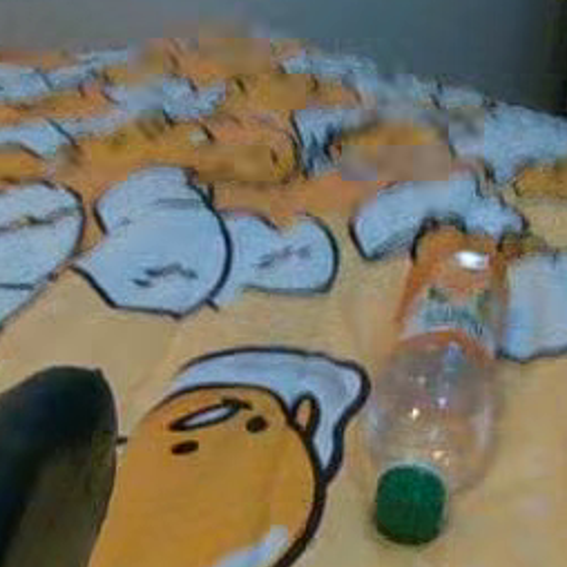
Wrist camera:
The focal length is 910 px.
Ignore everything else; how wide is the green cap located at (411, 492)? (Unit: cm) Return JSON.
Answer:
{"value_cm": 2.7}
